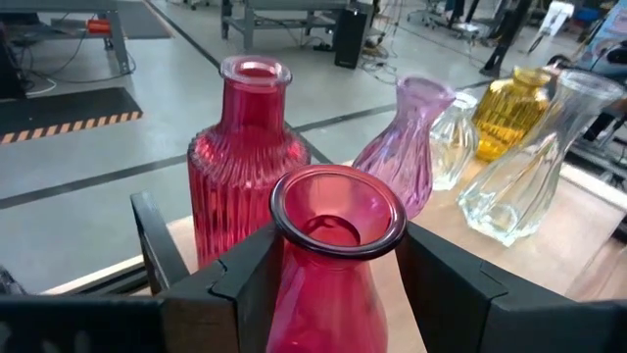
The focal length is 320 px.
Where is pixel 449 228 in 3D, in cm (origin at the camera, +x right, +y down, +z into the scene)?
(10.9, 4.0, 25.9)

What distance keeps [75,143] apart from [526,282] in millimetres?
2180

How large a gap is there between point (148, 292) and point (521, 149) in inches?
14.17

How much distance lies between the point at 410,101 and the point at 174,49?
3344 mm

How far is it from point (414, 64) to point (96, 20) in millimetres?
3024

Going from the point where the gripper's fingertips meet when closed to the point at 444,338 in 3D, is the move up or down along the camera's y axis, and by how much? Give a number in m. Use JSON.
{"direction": "down", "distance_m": 0.019}

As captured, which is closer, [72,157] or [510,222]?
[510,222]

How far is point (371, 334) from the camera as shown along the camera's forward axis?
11.3cm

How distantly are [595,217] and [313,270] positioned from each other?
0.34 m

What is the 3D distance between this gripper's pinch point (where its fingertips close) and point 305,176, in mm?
24

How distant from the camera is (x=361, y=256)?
0.09 m

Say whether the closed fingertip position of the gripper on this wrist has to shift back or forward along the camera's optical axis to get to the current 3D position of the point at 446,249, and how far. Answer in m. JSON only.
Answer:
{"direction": "back", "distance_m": 0.028}

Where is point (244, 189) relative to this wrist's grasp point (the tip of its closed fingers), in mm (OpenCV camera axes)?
(-41, -15, 27)

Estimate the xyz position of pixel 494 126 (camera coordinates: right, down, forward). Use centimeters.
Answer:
(19.1, -5.7, 33.6)

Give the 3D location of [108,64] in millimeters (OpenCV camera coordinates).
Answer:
(-1656, -920, 2511)

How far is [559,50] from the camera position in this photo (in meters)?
4.04

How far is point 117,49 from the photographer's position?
2363 millimetres

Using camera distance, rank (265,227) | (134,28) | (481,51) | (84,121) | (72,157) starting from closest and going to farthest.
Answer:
(265,227)
(72,157)
(84,121)
(134,28)
(481,51)

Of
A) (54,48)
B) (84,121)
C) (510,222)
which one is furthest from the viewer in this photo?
(54,48)

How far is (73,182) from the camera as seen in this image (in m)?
1.52

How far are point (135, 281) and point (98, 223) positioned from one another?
1301 millimetres

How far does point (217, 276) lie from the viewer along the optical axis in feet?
0.22

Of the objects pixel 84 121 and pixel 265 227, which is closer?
pixel 265 227

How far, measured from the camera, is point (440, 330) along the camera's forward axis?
7.7 cm

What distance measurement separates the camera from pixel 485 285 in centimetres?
6.3

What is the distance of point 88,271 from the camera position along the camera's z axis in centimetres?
119.8

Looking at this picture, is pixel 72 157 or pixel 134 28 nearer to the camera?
pixel 72 157
